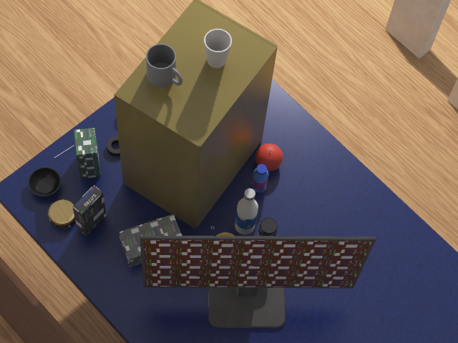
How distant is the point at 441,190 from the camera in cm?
401.7

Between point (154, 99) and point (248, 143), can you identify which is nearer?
point (154, 99)

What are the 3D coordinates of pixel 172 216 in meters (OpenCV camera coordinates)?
(-0.164, 0.131, 3.038)

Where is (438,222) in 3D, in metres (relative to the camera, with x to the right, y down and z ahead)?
(0.796, 0.195, 3.957)

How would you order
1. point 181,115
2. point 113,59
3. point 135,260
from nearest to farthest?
1. point 181,115
2. point 135,260
3. point 113,59

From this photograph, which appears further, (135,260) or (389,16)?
(389,16)

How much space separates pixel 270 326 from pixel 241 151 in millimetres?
519

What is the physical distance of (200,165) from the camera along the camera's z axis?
8.928 feet

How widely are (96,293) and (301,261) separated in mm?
641

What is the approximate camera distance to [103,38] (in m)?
4.245

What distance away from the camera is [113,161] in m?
3.180

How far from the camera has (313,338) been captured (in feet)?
9.730

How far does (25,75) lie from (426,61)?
1631 mm

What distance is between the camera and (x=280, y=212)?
3.132 meters

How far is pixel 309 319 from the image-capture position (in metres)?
2.990

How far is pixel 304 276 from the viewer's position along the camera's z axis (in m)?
2.827

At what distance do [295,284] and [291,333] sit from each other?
171mm
